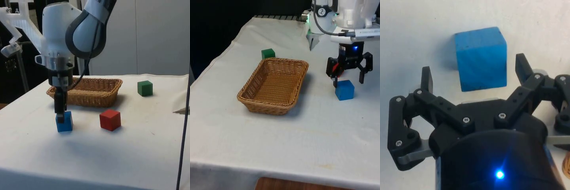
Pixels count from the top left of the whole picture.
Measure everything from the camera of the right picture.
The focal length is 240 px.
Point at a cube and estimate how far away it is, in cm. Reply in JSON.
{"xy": [481, 59], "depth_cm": 23.8}
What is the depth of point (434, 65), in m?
0.30
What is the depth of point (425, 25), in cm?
27.3
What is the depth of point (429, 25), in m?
0.27
